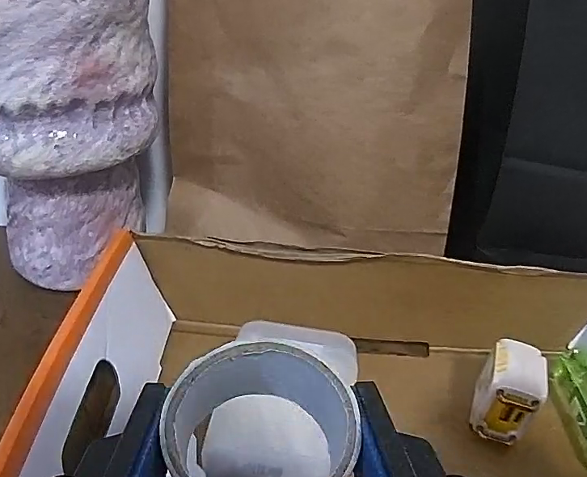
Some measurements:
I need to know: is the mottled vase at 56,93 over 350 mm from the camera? No
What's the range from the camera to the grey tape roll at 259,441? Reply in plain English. The photo places the grey tape roll at 259,441 at a depth of 195 mm.
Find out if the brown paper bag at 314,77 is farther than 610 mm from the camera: No
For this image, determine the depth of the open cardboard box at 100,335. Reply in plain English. The distance from the camera to the open cardboard box at 100,335 is 212 mm.
